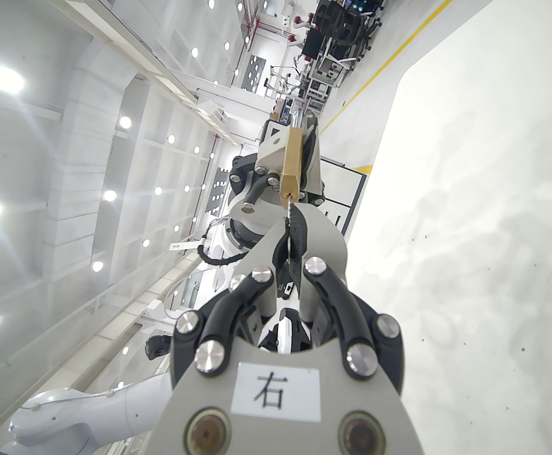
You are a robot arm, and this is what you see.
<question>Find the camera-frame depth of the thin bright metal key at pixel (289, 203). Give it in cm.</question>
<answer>13.2</answer>
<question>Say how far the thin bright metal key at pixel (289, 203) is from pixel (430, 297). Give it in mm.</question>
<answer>230</answer>
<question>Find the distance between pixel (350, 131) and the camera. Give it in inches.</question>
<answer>124.5</answer>
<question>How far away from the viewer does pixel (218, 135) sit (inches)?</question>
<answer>249.6</answer>
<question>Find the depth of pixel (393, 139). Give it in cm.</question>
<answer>42.5</answer>
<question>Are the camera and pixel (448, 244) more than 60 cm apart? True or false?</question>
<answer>False</answer>
